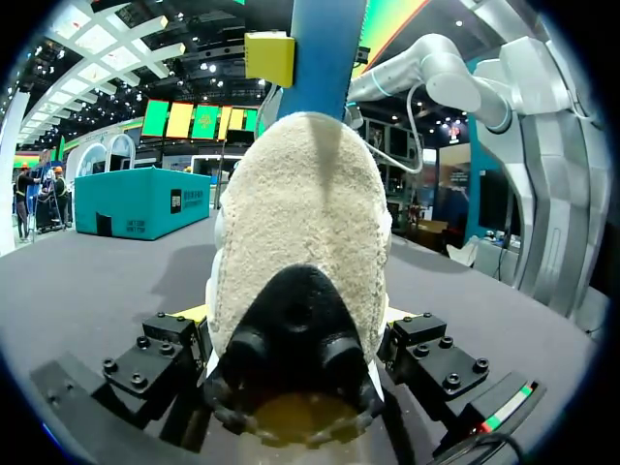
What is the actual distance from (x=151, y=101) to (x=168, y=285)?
6.91m

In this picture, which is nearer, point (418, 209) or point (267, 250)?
point (267, 250)

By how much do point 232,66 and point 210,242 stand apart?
574.9cm

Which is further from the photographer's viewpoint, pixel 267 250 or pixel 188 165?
pixel 188 165

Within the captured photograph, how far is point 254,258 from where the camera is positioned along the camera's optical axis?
0.06 meters

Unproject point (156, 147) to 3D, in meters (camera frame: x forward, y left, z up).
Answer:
(4.342, 4.167, 2.388)

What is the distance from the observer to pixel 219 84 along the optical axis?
4389 mm

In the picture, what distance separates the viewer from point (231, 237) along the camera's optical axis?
6.6cm

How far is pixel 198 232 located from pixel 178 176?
143 millimetres

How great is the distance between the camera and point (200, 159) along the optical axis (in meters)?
4.41

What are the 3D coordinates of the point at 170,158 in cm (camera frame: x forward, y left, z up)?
(450.7, 367.2, 202.5)

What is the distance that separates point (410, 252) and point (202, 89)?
653.4cm

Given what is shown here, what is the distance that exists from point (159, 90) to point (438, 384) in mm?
7059

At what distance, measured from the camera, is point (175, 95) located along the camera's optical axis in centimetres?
416.7

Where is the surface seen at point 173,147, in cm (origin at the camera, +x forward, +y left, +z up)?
(448.2, 357.3, 232.2)

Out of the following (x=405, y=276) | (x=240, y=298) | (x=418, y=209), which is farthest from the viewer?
(x=418, y=209)

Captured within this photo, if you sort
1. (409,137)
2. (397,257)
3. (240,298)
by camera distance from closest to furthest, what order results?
(240,298), (397,257), (409,137)

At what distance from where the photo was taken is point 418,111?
4066 mm

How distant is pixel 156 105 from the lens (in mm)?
3998

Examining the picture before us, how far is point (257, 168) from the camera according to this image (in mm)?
68

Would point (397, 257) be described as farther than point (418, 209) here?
No

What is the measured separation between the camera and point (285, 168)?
68 mm

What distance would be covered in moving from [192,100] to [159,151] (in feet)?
5.77
